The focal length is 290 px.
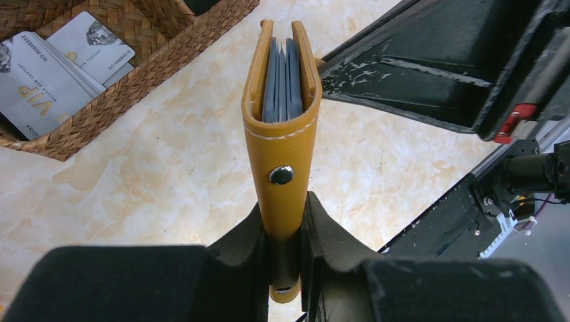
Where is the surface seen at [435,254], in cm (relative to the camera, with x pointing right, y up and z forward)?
(20.7, -13.4, 41.1)

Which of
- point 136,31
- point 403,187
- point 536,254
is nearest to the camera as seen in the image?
point 136,31

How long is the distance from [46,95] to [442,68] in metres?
0.280

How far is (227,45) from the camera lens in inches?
12.25

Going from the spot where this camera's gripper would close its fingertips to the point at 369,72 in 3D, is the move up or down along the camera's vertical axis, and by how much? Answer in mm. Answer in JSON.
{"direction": "up", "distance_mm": 61}

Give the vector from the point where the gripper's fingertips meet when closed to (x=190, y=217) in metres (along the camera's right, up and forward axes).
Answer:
(-0.097, -0.036, 0.136)

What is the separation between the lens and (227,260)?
0.229ft

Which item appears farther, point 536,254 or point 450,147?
point 536,254

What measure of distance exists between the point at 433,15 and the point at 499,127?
0.056 metres

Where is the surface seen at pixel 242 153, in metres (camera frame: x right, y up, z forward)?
(-0.050, 0.008, 0.311)

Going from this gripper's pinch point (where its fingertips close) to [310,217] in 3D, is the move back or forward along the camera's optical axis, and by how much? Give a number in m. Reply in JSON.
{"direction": "back", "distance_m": 0.038}

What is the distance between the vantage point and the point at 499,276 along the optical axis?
3.3 cm

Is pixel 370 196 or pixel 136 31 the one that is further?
pixel 370 196

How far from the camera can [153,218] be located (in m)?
0.271

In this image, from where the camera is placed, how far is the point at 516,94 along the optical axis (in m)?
0.115

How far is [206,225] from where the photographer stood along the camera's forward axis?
0.952 ft

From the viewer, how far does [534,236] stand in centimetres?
51.1

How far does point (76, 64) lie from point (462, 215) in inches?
20.32

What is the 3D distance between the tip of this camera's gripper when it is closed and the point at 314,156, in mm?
201

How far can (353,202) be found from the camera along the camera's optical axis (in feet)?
1.198

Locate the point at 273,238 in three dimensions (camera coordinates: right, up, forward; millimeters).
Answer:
(-5, -27, 99)

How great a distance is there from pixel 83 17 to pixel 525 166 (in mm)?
596

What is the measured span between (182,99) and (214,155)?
64 millimetres

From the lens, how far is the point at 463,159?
45.7 centimetres

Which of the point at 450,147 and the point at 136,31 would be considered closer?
the point at 136,31

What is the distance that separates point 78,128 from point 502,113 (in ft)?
0.838

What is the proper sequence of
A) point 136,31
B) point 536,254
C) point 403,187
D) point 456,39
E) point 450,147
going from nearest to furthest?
point 456,39 < point 136,31 < point 403,187 < point 450,147 < point 536,254
